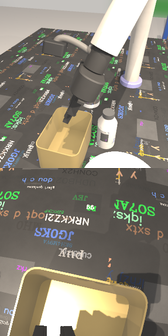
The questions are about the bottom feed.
**Along the viewing direction, how far away is the bin located at (80,311), in metres?**
0.255 m.

**Guess how far the point at (27,208) is from the lens. Report lengths in metres.**
0.312 m.

**The point at (123,225) is less than 0.1 m from camera, true? (yes/no)**
No.

**Which is closest to the camera between the point at (25,175) and the point at (112,267)?**
The point at (112,267).

**Estimate depth: the point at (102,215). Report lengths in metres.**
0.305 m.

